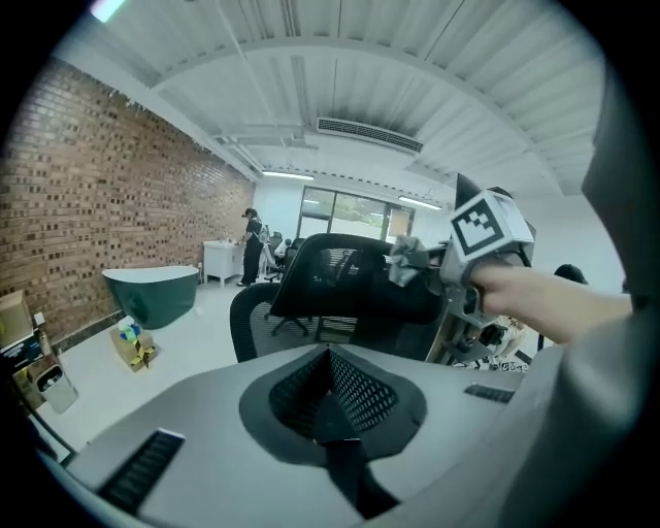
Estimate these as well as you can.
Input: For this image, determine the depth of the spot at pixel [370, 191].
A) 1.78 m
B) 3.90 m
Output: B
Input: For this image, determine the depth of the spot at pixel [371, 134].
A) 1.61 m
B) 0.77 m
Output: A
Input: For this image, determine the depth of the spot at pixel [221, 343].
A) 1.32 m
B) 2.40 m
Output: A
Input: For this image, determine the depth of the spot at pixel [223, 271].
A) 5.12 m
B) 0.66 m
C) 2.58 m
D) 1.30 m
Output: C
Input: For this image, determine the depth of the spot at pixel [401, 305].
A) 0.50 m
B) 0.30 m
Output: B
Input: For this image, determine the depth of the spot at pixel [212, 315].
A) 5.17 m
B) 1.73 m
C) 2.99 m
D) 8.95 m
Output: B
